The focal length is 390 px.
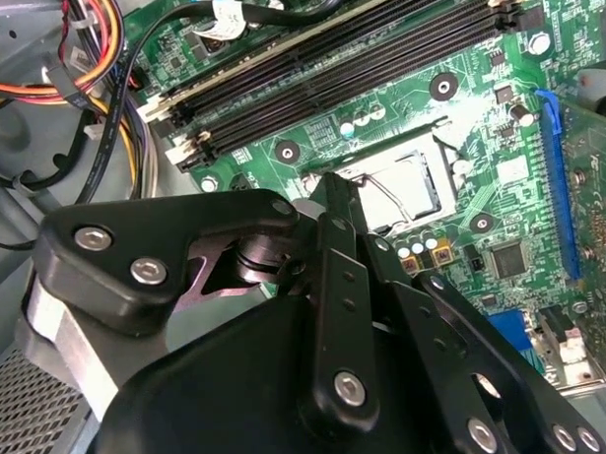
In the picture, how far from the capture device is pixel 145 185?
189 mm

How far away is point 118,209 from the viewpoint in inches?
3.27

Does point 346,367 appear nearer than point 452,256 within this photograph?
Yes

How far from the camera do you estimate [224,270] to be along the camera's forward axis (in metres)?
0.110

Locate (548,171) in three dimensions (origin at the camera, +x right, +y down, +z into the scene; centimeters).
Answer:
(11.6, -2.6, 18.2)

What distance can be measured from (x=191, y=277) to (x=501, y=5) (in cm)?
14.3

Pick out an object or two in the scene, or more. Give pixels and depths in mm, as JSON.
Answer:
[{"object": "socket", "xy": [411, 180], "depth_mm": 183}, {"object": "motherboard", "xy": [465, 117], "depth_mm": 172}]

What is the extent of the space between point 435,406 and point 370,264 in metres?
0.050

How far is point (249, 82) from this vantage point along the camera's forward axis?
16.4cm

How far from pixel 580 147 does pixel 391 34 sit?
86mm

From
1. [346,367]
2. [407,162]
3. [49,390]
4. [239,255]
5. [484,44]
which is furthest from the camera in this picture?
[407,162]

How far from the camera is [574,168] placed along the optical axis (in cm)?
15.9

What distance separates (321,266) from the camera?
0.094 m

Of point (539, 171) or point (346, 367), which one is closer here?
point (346, 367)

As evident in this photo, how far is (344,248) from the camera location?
0.362 feet

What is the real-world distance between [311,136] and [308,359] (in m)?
0.131

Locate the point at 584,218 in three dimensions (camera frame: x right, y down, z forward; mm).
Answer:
(123, -4, 168)

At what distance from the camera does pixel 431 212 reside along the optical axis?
19.3 centimetres
